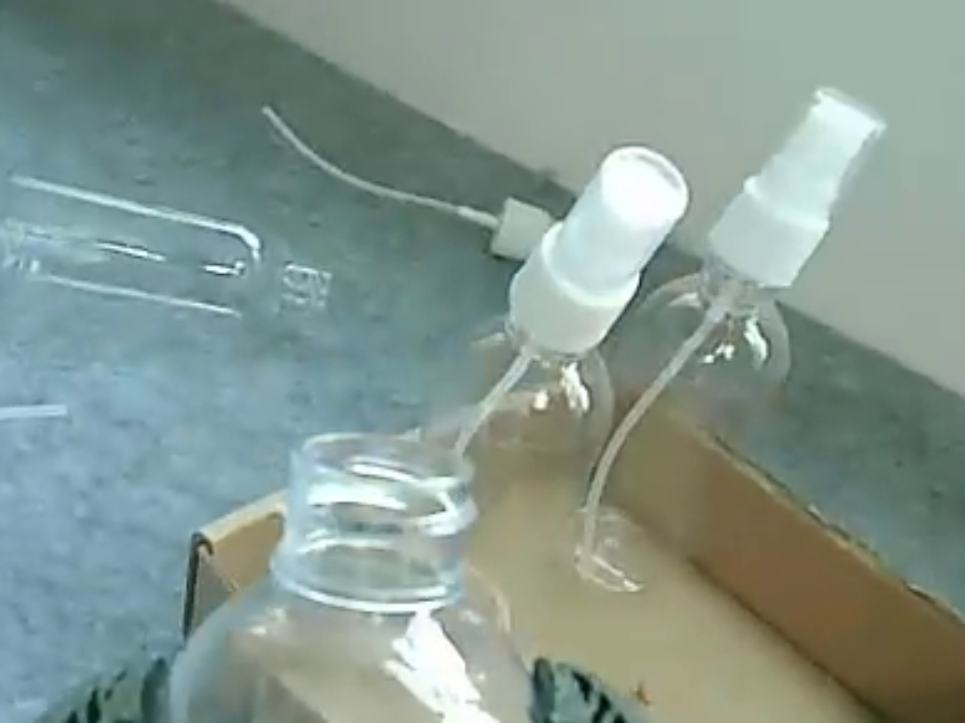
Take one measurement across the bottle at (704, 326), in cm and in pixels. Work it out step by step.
Real size: about 3.9 cm
Endpoints: (657, 293), (783, 381)
Apparent size = sqrt((783 - 657)^2 + (381 - 293)^2) = 154 px
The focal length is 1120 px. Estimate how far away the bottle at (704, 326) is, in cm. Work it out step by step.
Depth = focal length * real size / apparent size = 1120 * 3.9 / 154 = 28.4 cm
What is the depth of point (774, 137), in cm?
44.8
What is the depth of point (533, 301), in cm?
22.6
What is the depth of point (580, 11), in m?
0.47
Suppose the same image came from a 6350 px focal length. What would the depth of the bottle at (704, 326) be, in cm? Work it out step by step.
Depth = focal length * real size / apparent size = 6350 * 3.9 / 154 = 160.8 cm
